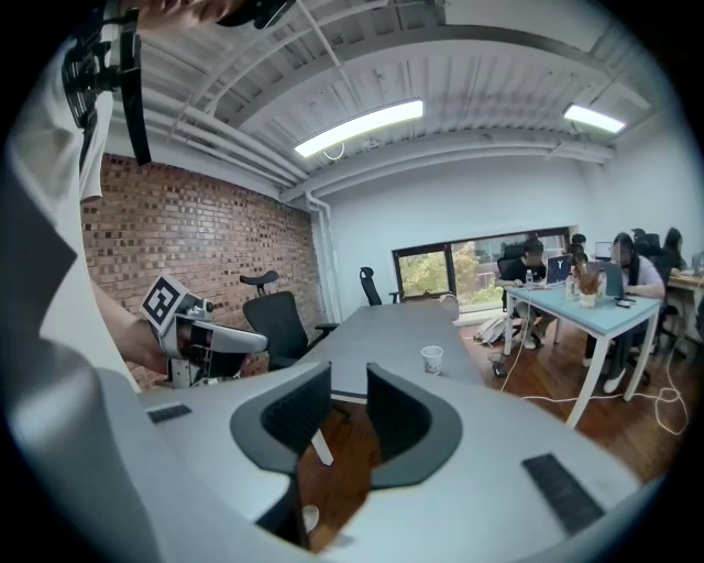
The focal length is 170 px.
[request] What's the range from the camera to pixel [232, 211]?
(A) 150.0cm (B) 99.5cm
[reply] A
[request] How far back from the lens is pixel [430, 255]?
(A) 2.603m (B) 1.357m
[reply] A
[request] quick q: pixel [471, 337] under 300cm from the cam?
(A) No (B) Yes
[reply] B
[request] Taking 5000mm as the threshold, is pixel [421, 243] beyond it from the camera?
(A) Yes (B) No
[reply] B
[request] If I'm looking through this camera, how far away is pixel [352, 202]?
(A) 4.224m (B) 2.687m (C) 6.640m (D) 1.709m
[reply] B
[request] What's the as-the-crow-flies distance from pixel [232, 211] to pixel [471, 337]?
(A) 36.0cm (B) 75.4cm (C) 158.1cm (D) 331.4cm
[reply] D
